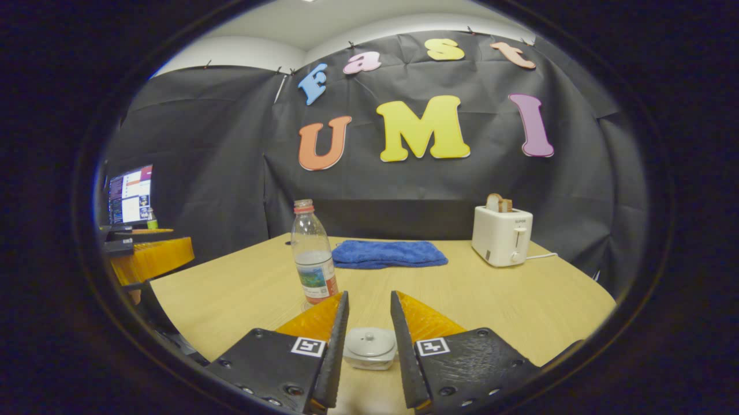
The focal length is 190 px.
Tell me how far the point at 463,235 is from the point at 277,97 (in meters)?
1.287

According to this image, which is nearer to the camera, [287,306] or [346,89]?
[287,306]

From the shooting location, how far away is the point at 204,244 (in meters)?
0.829

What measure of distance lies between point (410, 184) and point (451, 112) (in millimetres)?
391

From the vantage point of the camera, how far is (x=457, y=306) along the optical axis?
0.306 metres

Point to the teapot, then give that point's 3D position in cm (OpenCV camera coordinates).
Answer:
[370,348], at (0.4, 14.6, 16.0)

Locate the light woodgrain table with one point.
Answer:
[520,300]

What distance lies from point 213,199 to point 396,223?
39.60 inches

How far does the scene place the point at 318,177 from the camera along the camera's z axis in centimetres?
89.8

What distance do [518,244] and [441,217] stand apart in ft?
1.189

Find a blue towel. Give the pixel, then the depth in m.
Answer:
[388,253], 0.574 m

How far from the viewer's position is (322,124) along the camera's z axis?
82.1cm

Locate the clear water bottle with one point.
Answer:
(313,253)

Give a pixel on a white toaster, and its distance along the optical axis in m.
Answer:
(502, 235), 0.418 m

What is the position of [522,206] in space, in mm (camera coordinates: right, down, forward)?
(606, -85, 555)

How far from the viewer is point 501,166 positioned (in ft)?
1.804

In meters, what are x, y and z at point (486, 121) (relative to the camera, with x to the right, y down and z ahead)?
(0.462, -0.455, 0.520)

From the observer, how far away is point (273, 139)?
850 millimetres

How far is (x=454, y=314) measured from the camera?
28.6 centimetres

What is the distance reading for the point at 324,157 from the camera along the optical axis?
852mm

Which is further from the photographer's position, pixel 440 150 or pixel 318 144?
pixel 318 144
